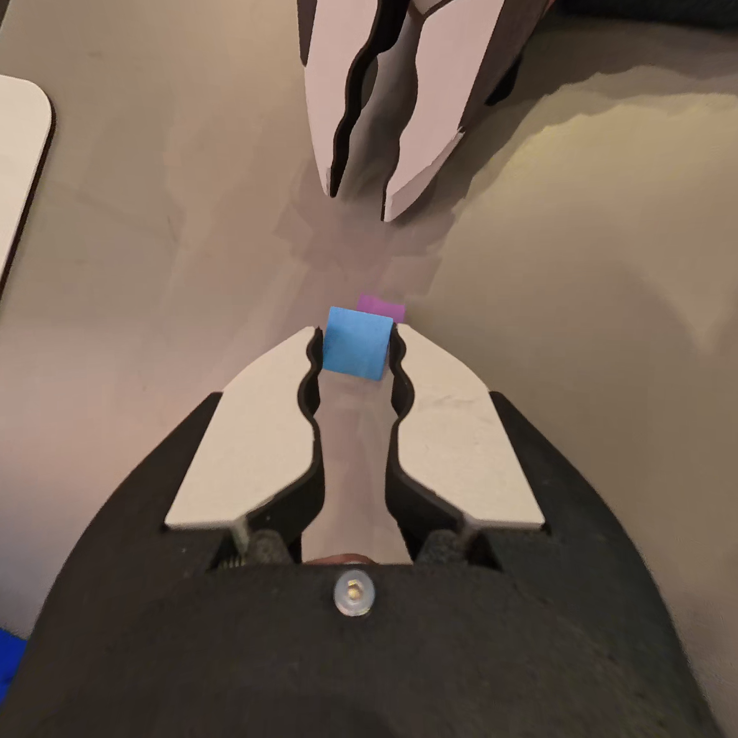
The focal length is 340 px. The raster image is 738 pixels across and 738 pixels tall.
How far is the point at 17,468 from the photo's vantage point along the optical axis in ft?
0.705

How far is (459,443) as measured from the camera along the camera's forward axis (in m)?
0.079

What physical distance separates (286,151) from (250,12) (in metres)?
0.098

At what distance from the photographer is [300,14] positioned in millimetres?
135

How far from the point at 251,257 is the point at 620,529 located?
208 millimetres

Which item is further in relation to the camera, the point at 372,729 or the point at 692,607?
the point at 692,607

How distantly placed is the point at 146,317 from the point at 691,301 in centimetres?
31.2

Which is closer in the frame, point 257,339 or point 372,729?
point 372,729

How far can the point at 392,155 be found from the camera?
197mm

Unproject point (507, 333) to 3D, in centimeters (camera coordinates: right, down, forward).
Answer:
(7.6, -2.0, 18.9)

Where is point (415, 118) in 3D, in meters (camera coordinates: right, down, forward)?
(0.020, -0.110, 0.145)

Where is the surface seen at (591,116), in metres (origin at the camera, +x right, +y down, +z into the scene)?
(0.123, -0.141, 0.187)

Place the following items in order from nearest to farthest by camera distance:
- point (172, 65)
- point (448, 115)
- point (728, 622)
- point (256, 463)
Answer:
point (256, 463) < point (448, 115) < point (728, 622) < point (172, 65)

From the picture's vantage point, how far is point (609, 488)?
18.3 centimetres

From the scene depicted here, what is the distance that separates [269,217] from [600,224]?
7.43 inches

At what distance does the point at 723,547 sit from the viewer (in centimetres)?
17.7

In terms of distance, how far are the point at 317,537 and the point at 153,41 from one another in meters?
0.337

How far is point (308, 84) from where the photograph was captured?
0.491 feet

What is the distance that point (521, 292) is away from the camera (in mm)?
189

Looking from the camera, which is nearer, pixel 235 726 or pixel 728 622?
pixel 235 726

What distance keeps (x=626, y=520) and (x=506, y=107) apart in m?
0.235

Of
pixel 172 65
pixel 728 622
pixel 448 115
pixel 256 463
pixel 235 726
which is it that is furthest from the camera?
pixel 172 65

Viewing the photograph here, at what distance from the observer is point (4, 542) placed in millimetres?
214
